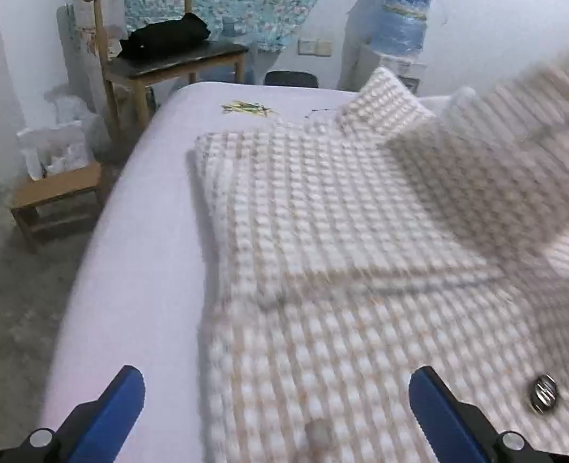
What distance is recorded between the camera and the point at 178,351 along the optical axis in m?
0.153

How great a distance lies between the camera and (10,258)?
775mm

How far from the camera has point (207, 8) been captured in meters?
1.209

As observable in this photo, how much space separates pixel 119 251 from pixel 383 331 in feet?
0.563

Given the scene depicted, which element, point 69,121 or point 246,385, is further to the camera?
point 69,121

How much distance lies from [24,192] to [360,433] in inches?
39.74

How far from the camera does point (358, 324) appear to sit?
0.534ft

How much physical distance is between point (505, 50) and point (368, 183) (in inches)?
71.56

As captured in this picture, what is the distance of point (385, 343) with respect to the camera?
15.6 cm

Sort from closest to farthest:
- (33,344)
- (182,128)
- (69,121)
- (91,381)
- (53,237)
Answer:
1. (91,381)
2. (182,128)
3. (33,344)
4. (53,237)
5. (69,121)

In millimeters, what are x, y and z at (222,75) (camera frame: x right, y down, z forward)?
(-262, -690, 1315)

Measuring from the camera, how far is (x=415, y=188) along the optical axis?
255mm

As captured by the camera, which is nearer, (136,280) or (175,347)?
(175,347)

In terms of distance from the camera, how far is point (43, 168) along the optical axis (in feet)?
3.233

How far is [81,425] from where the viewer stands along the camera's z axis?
62 millimetres

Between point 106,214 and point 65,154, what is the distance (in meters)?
0.950

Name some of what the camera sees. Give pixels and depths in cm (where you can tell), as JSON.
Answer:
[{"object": "lifted sleeve", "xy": [514, 145]}, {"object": "tan-and-white houndstooth coat", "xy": [353, 295], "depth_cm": 17.3}, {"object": "wooden chair", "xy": [166, 54], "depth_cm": 86.4}, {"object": "pale pink bed", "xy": [145, 268], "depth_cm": 19.0}, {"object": "low wooden stool", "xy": [54, 194], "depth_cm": 71.8}]

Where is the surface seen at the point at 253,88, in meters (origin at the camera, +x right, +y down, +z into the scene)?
(-0.040, -0.198, 0.424)
